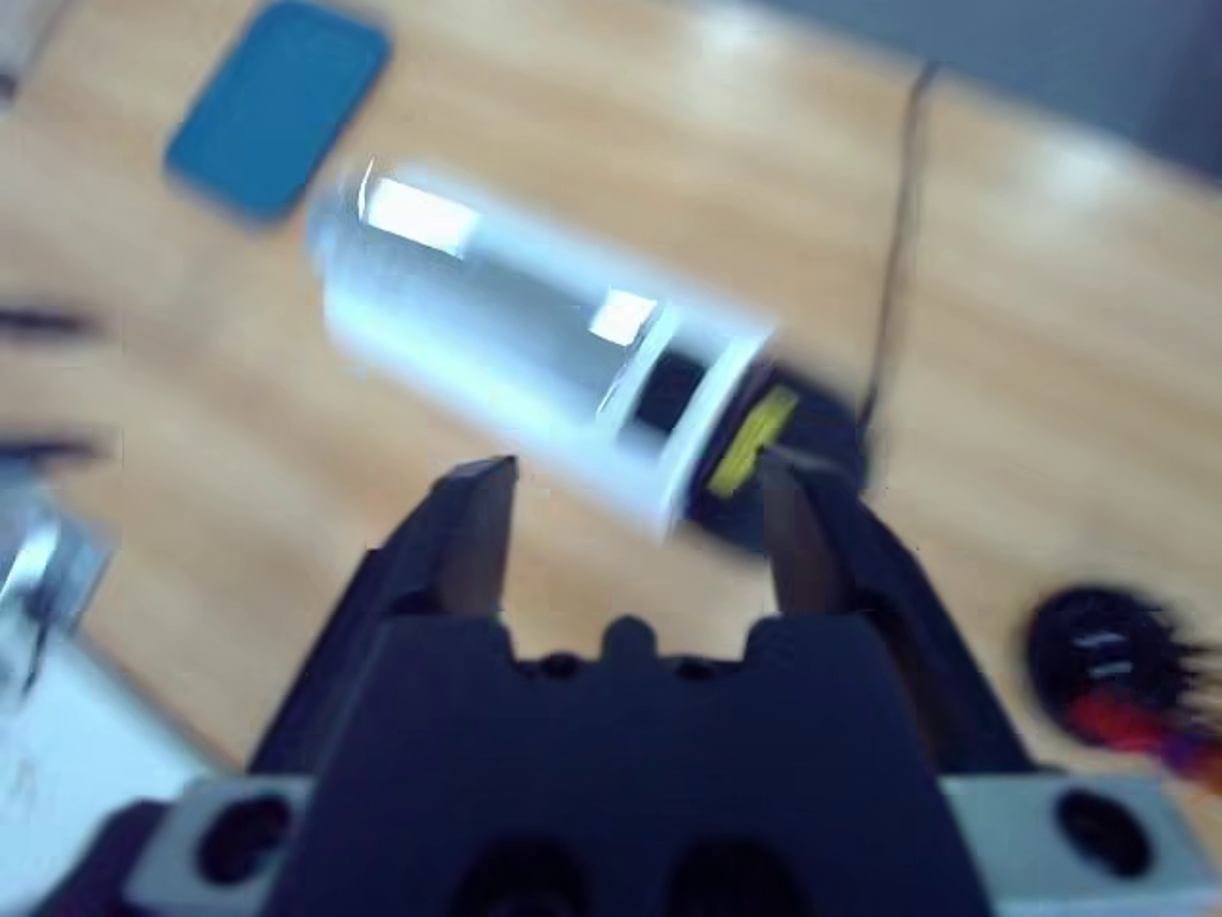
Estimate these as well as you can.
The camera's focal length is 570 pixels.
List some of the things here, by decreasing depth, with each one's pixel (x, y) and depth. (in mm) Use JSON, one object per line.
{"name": "blue rectangular case", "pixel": [252, 140], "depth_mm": 538}
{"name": "black round object", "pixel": [1083, 640], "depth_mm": 370}

